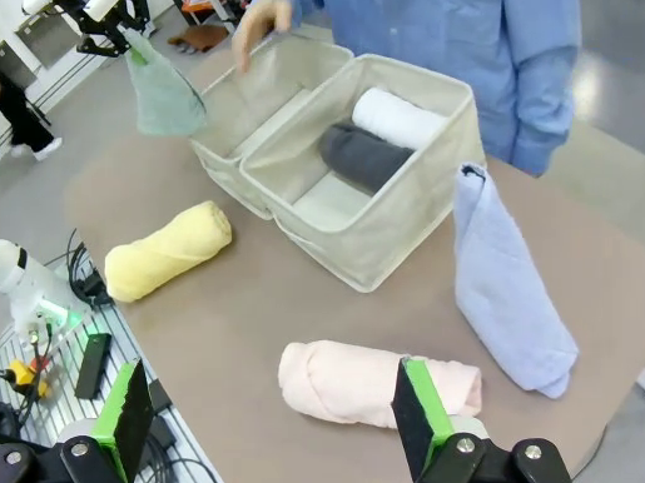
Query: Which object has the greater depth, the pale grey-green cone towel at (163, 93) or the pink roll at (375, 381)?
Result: the pale grey-green cone towel
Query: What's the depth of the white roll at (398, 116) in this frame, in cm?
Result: around 61.0cm
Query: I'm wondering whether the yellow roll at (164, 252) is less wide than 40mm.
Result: no
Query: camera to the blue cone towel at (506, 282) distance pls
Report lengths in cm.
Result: around 41.3cm
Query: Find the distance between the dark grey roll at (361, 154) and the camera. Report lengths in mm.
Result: around 634mm
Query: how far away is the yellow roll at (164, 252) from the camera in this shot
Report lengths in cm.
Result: around 71.1cm
